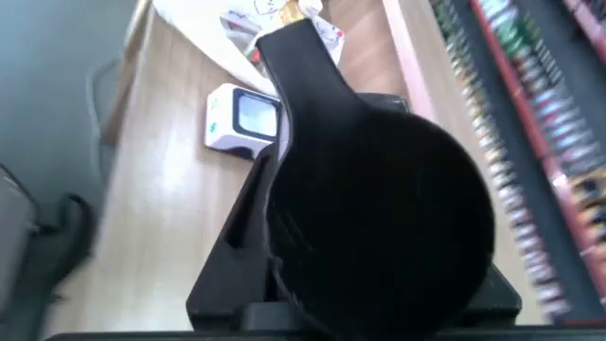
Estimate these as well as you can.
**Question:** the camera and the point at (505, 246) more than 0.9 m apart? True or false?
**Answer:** False.

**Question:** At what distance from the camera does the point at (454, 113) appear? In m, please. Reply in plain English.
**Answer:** The camera sees the point at (454, 113) at a depth of 0.511 m.

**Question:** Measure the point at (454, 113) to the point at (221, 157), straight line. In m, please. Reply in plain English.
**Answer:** The vector from the point at (454, 113) to the point at (221, 157) has a length of 0.388 m.

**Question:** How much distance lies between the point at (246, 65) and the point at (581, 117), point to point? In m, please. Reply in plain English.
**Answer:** A straight line from the point at (246, 65) to the point at (581, 117) would be 1.595 m long.

